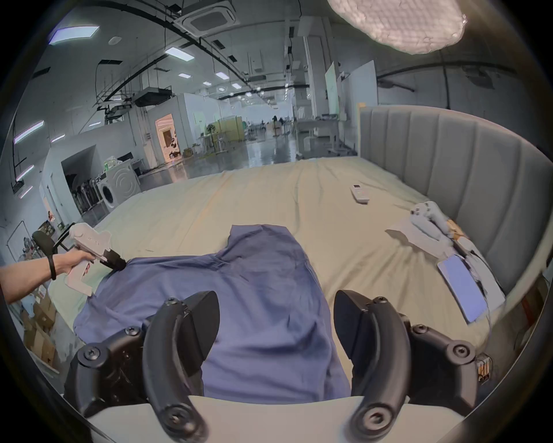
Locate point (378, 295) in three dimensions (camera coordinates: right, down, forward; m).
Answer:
(0.182, 0.131, 0.238)

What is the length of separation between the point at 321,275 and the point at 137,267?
1.636 ft

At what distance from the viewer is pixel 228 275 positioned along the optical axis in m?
0.315

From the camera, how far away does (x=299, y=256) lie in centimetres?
33.5

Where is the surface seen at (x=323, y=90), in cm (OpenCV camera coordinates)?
(159.3, -442.1, 422.3)

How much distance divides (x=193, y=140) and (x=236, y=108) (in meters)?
2.317

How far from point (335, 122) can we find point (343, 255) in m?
3.394

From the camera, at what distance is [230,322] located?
229 mm

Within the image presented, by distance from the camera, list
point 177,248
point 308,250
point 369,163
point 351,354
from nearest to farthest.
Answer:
1. point 351,354
2. point 308,250
3. point 177,248
4. point 369,163

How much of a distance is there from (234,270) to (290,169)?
0.686m

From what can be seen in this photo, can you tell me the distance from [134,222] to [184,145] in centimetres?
688.9

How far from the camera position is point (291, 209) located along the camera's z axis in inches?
20.25

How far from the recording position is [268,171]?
88.7cm

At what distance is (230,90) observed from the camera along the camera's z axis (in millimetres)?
5459

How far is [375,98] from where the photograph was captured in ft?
5.595

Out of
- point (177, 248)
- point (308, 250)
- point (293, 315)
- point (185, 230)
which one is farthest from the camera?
point (185, 230)

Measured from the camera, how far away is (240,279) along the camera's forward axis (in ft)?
1.006

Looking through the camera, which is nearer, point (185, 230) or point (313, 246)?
point (313, 246)

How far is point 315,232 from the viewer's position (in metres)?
0.409

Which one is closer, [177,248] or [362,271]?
[362,271]

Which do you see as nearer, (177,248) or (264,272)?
(264,272)

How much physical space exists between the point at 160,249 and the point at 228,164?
3.511 metres

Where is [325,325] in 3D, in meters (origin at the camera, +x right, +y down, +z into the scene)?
(0.072, 0.152, 0.204)
